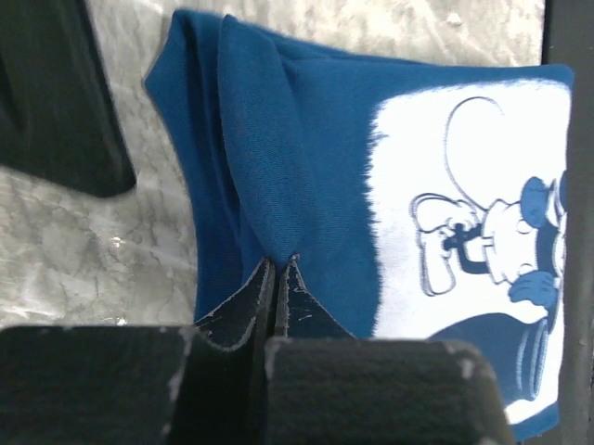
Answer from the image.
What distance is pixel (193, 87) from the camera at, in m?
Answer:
The depth is 0.160 meters.
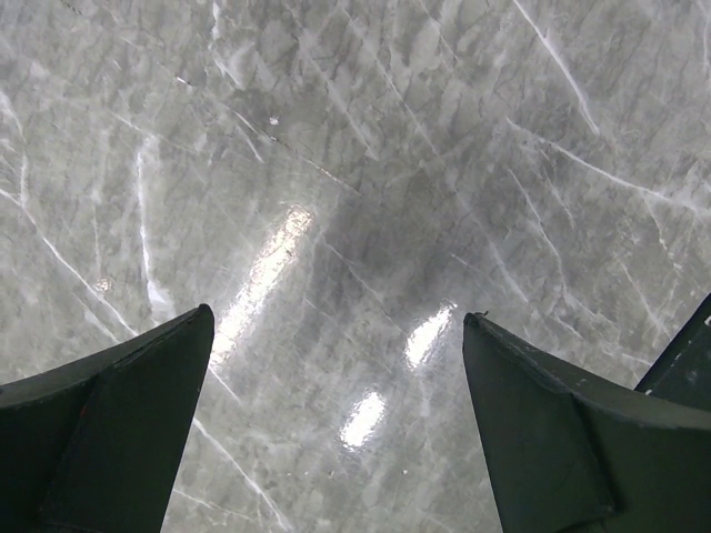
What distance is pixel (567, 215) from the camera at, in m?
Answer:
The depth is 0.238 meters.
